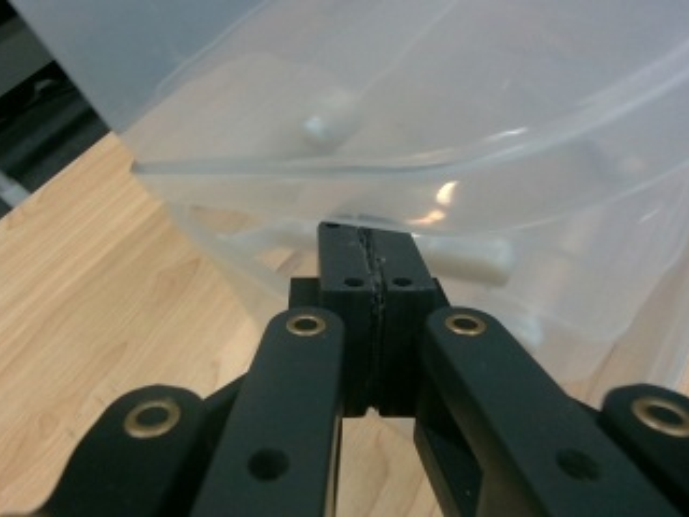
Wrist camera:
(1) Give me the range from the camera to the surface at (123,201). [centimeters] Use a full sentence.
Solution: In camera coordinates, the surface at (123,201) has a depth of 35 cm.
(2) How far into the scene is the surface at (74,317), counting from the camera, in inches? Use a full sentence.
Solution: The surface at (74,317) lies at roughly 11 in from the camera.
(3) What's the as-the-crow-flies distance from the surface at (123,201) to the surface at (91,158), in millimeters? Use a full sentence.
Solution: In the real scene, the surface at (123,201) and the surface at (91,158) are separated by 74 mm, point to point.
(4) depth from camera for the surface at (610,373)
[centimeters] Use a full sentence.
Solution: The range from the camera to the surface at (610,373) is 23 cm.
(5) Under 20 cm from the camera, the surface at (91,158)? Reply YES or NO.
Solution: NO
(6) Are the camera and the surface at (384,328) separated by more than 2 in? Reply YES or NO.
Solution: YES
